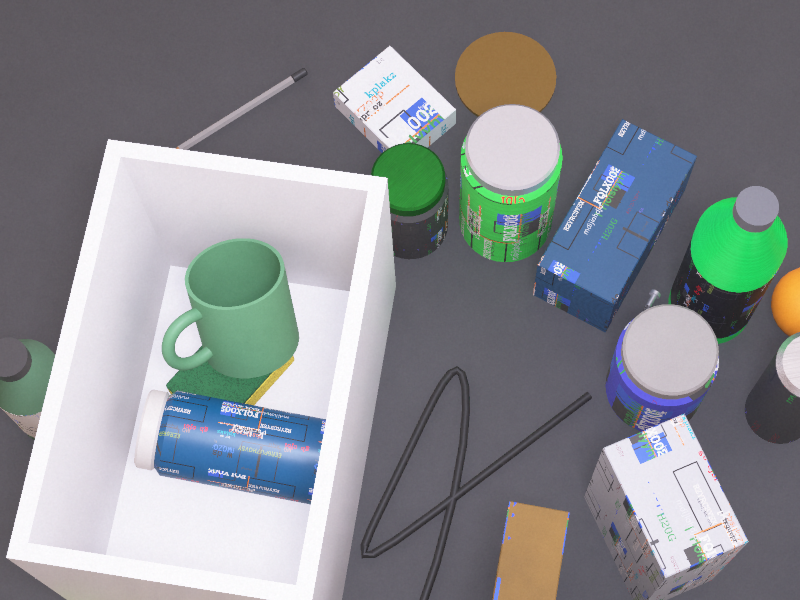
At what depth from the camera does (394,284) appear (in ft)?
4.25

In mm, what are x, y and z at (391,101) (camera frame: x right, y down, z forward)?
(-7, -167, 1337)

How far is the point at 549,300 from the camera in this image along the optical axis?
1297 millimetres

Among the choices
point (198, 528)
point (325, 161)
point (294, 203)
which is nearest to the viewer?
point (294, 203)

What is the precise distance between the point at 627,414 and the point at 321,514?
0.32 m

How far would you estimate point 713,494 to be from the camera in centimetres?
108.8

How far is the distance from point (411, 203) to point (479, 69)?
204mm

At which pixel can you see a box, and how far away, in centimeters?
(394, 103), 133.7 centimeters

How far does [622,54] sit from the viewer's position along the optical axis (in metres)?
1.38

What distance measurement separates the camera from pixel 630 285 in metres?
1.29

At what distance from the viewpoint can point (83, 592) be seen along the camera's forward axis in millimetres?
1130

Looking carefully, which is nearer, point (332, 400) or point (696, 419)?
point (332, 400)

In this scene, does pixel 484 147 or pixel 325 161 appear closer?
pixel 484 147

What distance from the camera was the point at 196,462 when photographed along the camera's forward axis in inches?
46.37

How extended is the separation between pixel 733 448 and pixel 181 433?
435 mm

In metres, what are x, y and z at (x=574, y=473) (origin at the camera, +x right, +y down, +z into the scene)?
(0.138, 0.137, 1.256)

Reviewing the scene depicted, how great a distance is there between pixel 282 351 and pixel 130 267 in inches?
5.19

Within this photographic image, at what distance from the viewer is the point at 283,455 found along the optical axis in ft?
3.86
